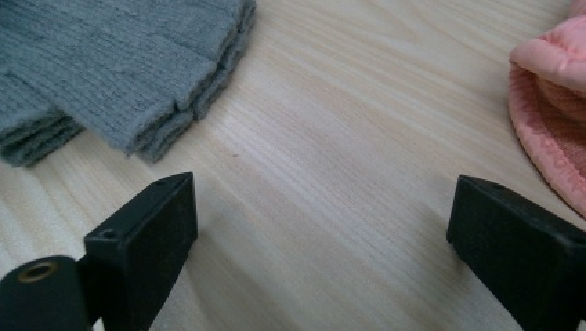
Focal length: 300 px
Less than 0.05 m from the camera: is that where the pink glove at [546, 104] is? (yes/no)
No.

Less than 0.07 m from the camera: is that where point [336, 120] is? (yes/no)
No.

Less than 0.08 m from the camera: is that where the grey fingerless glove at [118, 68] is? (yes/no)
No.

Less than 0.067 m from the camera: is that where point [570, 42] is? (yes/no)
No.

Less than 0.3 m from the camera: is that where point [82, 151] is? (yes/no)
Yes.

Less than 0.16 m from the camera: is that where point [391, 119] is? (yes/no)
Yes.

